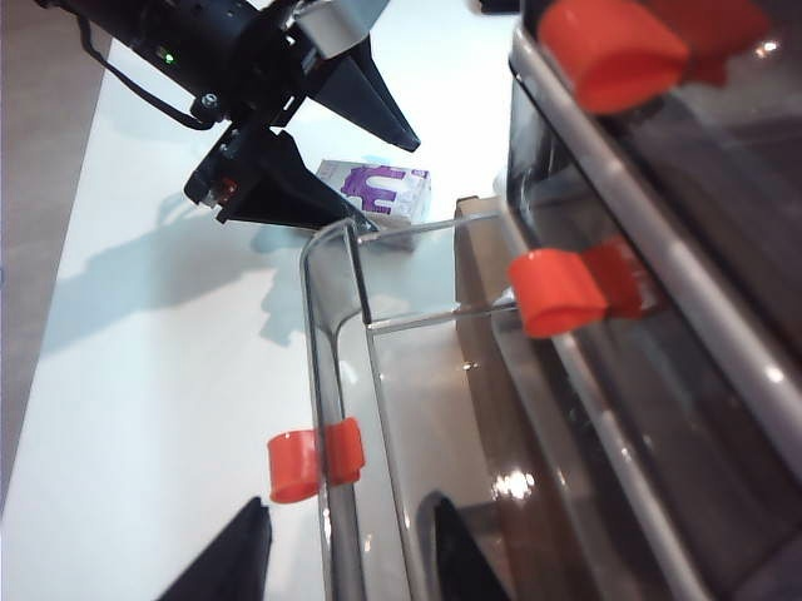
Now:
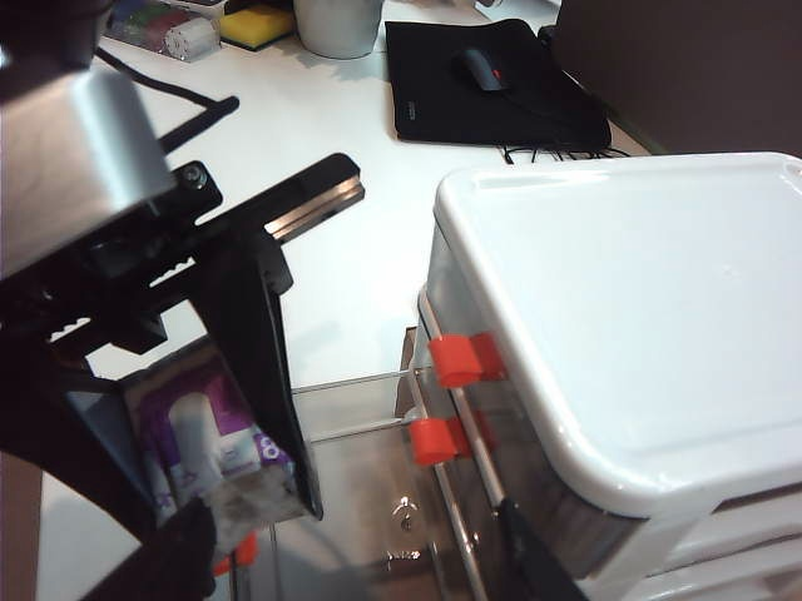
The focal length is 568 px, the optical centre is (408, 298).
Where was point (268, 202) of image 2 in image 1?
moved
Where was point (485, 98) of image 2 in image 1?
out of view
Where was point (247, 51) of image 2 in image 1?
out of view
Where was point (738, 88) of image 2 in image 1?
out of view
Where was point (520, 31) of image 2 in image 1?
out of view
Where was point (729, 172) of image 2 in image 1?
out of view
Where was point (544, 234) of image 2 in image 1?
out of view
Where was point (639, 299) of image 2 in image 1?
out of view
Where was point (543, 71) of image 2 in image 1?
out of view
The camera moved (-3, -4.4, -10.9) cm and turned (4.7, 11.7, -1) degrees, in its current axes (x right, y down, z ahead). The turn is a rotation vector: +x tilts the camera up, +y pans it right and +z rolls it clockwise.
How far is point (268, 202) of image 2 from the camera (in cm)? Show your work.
In image 1: it moved, so can't triangulate
Estimated depth ≈ 19.4 cm
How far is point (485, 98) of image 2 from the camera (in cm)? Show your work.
In image 1: out of view, so can't triangulate
Estimated depth ≈ 78.8 cm
